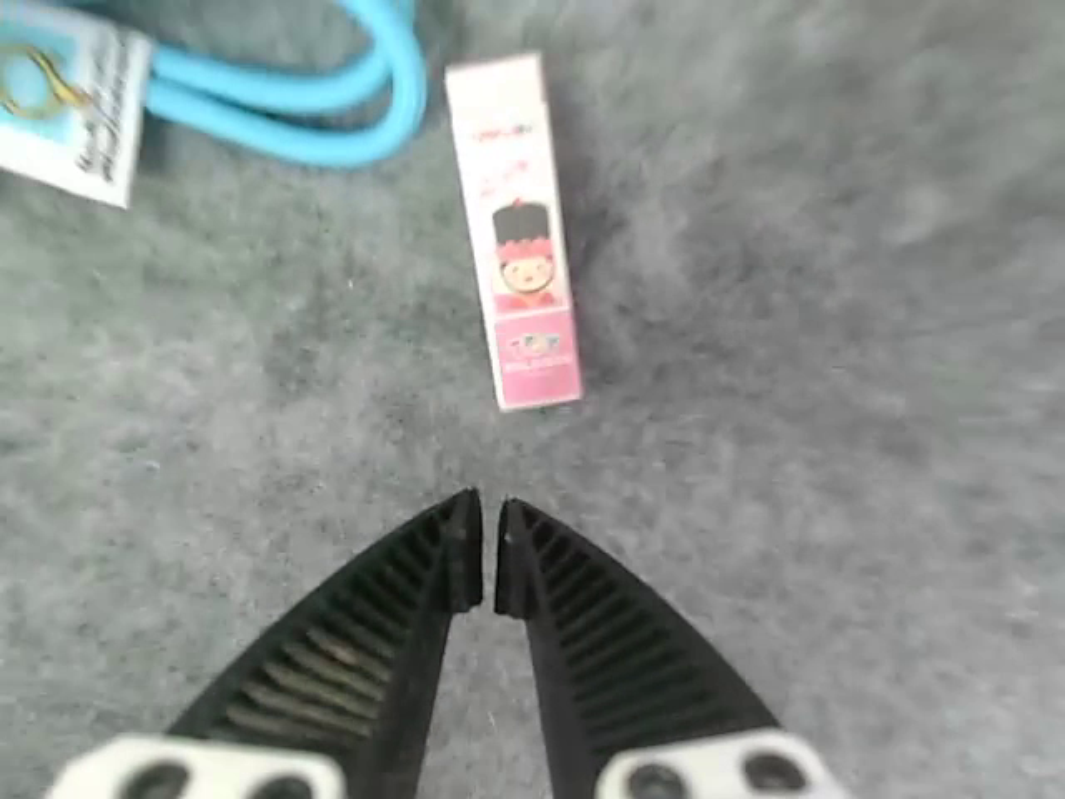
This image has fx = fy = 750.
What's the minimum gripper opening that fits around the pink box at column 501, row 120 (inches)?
~0.6 in
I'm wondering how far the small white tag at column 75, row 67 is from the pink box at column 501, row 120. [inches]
~2.8 in
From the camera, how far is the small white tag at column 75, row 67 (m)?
~0.125 m
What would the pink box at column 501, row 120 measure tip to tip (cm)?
~5.9 cm
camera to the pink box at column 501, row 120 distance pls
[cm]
~12.5 cm
